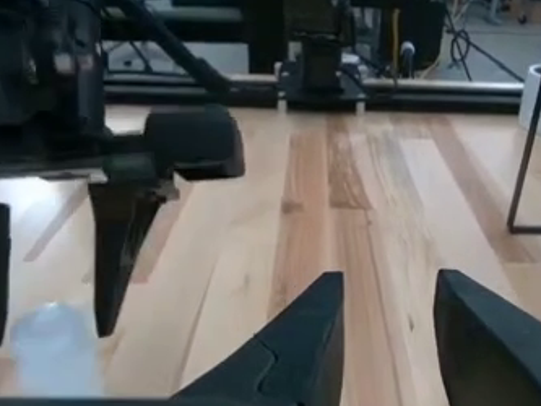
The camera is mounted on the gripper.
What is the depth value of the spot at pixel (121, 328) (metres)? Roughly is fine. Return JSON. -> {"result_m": 0.35}
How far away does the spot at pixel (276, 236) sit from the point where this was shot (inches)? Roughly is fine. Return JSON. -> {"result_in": 17}
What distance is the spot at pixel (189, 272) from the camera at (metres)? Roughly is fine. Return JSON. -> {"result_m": 0.40}
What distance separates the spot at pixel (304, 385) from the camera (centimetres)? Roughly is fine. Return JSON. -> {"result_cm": 6}
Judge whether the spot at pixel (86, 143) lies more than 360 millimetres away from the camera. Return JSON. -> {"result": false}
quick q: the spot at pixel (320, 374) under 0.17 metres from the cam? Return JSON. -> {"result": true}
